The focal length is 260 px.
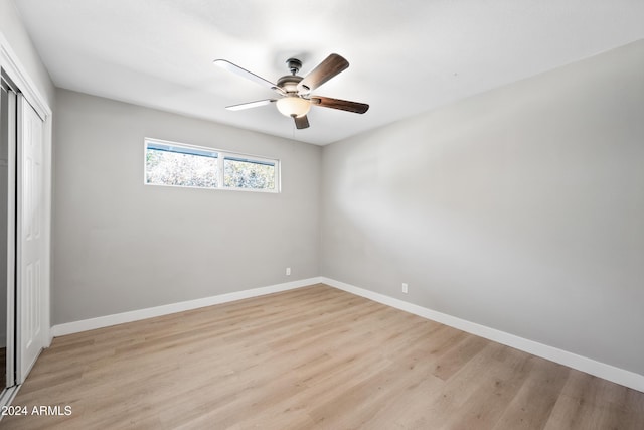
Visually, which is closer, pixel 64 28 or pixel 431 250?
pixel 64 28

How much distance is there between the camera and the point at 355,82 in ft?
8.47

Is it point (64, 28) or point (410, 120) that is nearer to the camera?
point (64, 28)

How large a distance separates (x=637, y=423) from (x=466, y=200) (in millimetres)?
1990

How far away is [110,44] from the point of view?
6.68 ft

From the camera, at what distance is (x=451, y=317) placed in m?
3.03

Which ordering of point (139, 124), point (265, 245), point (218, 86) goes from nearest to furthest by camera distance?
1. point (218, 86)
2. point (139, 124)
3. point (265, 245)

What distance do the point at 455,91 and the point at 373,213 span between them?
74.4 inches

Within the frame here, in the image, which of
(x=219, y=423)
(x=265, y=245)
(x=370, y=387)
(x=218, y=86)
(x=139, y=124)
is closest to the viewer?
(x=219, y=423)

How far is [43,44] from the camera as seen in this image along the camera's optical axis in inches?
80.1

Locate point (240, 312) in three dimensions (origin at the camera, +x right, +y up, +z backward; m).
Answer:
(-1.06, -1.28, -3.40)

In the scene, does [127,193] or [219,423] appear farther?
[127,193]

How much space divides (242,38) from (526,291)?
3.33 metres

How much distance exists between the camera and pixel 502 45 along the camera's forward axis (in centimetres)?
203

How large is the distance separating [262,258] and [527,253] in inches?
134

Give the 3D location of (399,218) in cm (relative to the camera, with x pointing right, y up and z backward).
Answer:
(108, -4, -361)

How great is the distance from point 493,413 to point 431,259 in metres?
1.72

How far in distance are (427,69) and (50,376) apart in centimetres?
403

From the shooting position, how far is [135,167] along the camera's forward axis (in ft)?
10.3

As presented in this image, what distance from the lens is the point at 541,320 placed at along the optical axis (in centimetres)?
239

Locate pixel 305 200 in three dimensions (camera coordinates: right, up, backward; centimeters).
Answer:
(-30, 26, -474)

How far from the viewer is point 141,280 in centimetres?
315

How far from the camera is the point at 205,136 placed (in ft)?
11.9
